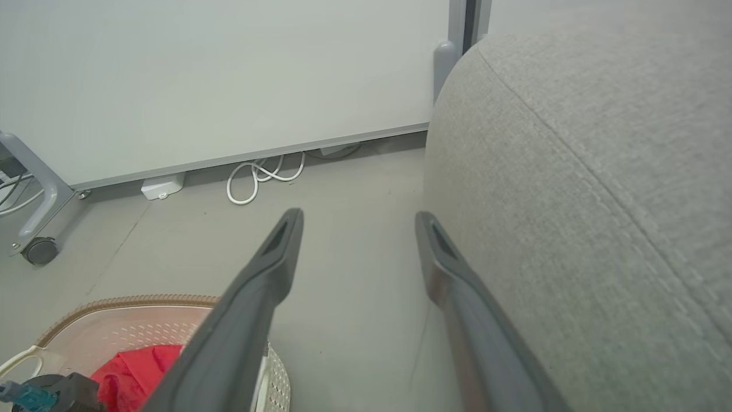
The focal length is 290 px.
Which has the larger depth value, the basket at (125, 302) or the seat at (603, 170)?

the basket

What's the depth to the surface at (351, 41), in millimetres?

504 millimetres

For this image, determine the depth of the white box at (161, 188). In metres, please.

0.704 metres

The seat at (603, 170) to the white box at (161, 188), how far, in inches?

33.6 inches

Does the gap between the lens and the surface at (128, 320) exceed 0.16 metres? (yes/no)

yes

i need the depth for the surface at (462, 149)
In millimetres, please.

213 millimetres

